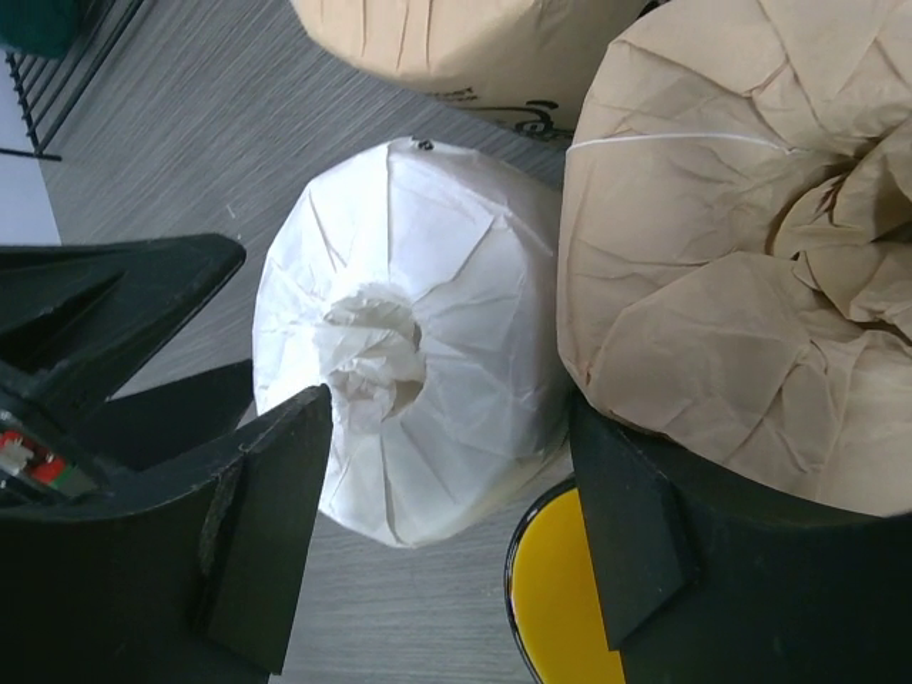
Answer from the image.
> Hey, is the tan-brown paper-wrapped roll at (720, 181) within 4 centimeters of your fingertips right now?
No
